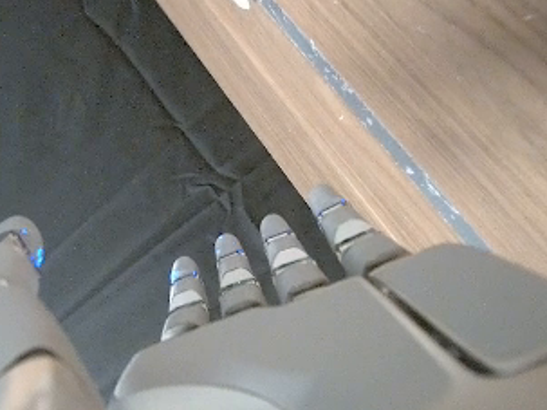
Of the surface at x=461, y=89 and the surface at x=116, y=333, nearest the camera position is the surface at x=461, y=89.
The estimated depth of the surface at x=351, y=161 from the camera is 34 centimetres.
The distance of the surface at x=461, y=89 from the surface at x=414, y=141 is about 6 centimetres.
